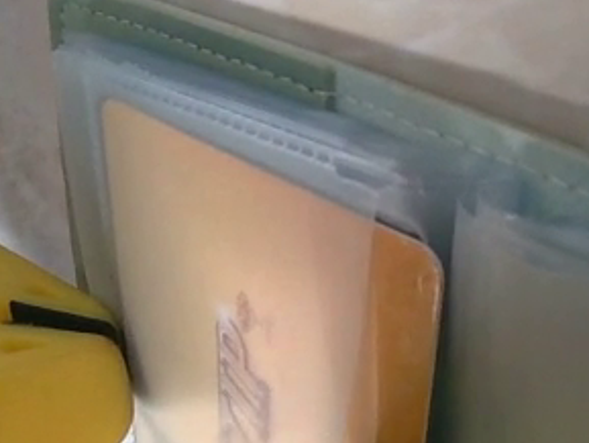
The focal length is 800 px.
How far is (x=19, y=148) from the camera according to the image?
166 mm

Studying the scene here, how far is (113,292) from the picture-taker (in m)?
0.142

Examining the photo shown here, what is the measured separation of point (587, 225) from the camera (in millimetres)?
68

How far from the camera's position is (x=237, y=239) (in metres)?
0.106

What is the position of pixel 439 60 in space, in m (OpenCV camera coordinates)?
(0.014, -0.016, 0.078)

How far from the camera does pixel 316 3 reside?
0.291 feet

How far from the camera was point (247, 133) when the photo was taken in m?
0.099

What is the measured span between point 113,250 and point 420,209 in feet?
0.232

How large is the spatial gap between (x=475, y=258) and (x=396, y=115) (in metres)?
0.017

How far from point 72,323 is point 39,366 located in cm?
1.7

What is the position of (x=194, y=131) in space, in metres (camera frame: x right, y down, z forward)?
(-0.013, -0.012, 0.108)

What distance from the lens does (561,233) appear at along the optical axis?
0.231ft

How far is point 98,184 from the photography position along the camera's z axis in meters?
0.136

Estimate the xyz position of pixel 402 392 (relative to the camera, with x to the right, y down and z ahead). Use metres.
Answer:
(0.012, 0.019, 0.087)

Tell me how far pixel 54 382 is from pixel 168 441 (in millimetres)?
34

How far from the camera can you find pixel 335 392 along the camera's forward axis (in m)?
0.097
